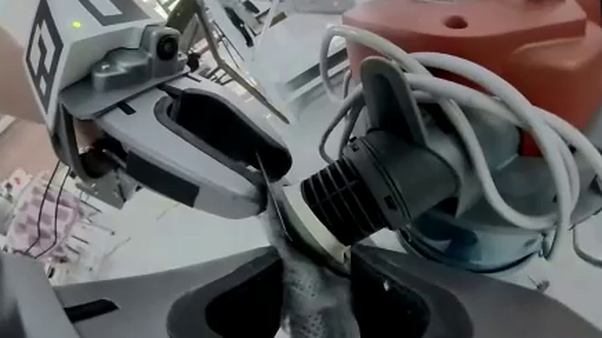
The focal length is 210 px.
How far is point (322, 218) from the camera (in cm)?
10.6
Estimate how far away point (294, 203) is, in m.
0.107
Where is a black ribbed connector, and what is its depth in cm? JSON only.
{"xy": [336, 192], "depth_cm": 10.6}
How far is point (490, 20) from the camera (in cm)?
7.7
